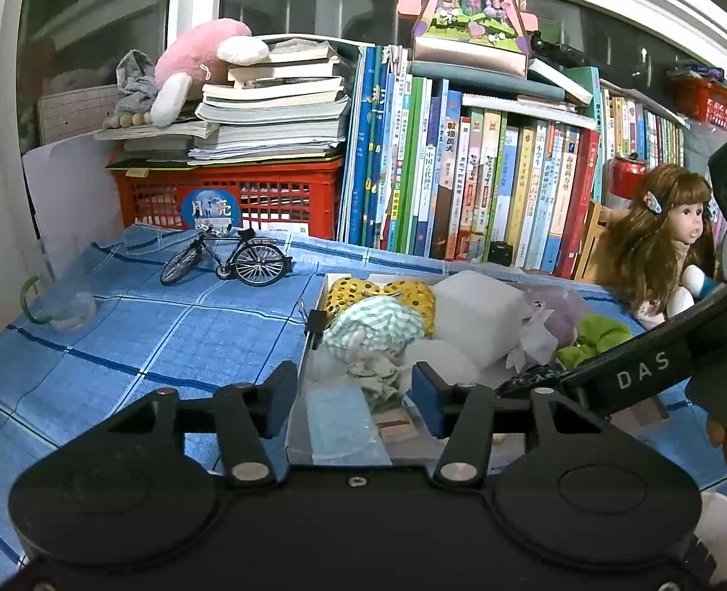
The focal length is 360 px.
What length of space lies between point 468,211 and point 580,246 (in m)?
0.182

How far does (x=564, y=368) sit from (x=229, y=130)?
461 mm

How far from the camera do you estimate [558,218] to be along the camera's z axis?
1.527 ft

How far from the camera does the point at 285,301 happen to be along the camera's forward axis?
38.1 cm

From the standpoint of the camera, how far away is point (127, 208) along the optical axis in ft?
1.588

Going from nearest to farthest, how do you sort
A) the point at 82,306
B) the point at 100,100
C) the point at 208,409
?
1. the point at 208,409
2. the point at 82,306
3. the point at 100,100

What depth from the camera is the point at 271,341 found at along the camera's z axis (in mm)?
317

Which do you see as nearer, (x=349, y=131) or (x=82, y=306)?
(x=82, y=306)

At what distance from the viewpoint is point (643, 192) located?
1.177ft

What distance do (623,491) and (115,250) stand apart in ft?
1.958

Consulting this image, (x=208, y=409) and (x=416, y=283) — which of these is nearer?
(x=208, y=409)

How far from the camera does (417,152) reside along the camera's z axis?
44.0cm

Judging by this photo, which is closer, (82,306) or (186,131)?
(82,306)

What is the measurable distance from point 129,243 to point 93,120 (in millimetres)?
217

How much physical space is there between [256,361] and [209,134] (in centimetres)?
28.9

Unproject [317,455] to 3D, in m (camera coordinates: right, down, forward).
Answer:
(-0.024, 0.086, 0.176)

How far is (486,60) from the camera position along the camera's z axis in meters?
0.380

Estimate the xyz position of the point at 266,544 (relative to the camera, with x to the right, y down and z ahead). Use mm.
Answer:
(-14, 37, 42)

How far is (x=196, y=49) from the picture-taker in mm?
353

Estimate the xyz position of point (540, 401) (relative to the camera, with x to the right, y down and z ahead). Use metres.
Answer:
(0.048, 0.029, 0.085)

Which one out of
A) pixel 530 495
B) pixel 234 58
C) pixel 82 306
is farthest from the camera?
pixel 234 58

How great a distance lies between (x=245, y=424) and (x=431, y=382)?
0.198 feet

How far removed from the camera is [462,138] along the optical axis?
0.425 metres
